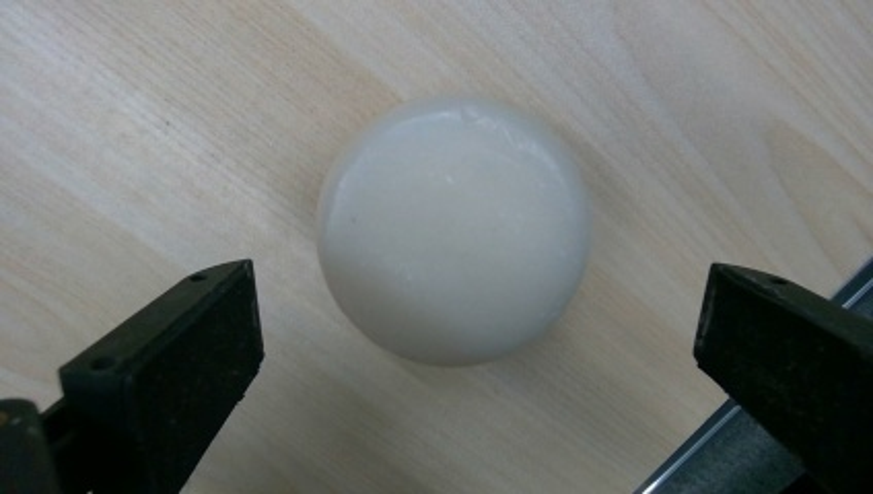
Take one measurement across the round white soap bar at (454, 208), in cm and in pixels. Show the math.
Physical span ~ 6.3 cm
Edges: (454, 99), (454, 365)
Span in pixels = 365 - 99 = 266 px
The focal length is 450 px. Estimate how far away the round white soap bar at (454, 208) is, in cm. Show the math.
Depth = focal length * physical span / span in pixels = 450 * 6.3 / 266 = 10.7 cm
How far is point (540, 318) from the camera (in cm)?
10.6
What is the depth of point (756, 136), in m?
0.14
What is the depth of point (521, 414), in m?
0.15
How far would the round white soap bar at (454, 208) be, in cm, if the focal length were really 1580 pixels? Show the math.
Depth = focal length * physical span / span in pixels = 1580 * 6.3 / 266 = 37.4 cm
